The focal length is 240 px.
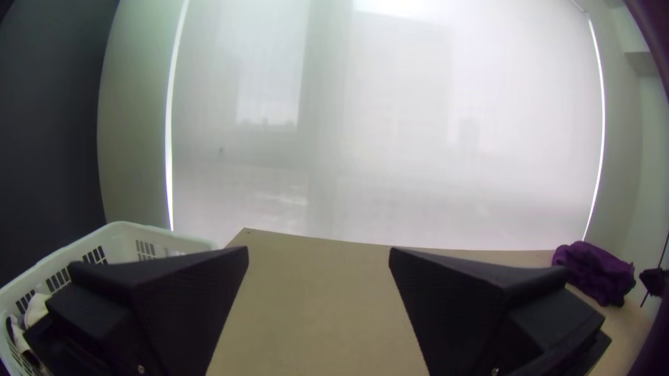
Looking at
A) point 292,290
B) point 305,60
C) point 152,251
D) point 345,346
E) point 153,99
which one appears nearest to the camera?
point 345,346

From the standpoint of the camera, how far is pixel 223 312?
8.0 cm

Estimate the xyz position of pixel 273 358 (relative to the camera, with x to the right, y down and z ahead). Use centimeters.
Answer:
(-5.5, 20.7, 24.3)

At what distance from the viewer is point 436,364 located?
0.06m

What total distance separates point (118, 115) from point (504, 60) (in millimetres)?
1471

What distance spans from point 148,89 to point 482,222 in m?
1.27

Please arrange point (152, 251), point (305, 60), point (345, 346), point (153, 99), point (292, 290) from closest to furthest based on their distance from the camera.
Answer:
1. point (345, 346)
2. point (292, 290)
3. point (152, 251)
4. point (305, 60)
5. point (153, 99)

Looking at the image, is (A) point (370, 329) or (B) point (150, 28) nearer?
(A) point (370, 329)

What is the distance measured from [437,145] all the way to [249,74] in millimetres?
586

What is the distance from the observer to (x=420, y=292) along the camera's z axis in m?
0.08

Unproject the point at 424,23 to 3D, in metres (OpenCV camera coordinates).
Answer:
(0.315, -0.502, 0.529)

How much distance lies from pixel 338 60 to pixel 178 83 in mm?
538

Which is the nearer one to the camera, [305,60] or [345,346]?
[345,346]

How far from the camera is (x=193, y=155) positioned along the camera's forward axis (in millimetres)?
712

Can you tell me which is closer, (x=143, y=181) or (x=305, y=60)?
(x=305, y=60)

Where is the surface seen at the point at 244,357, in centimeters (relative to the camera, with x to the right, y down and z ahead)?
(-9.1, 20.5, 23.7)

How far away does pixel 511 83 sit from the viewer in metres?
0.53

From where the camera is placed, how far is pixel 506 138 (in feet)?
1.88

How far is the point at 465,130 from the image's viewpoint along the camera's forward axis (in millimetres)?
592

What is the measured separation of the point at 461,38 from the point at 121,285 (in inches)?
33.20

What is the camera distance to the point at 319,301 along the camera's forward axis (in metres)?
0.36

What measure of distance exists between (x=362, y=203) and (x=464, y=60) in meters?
0.55

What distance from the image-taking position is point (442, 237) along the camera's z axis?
2.211 feet
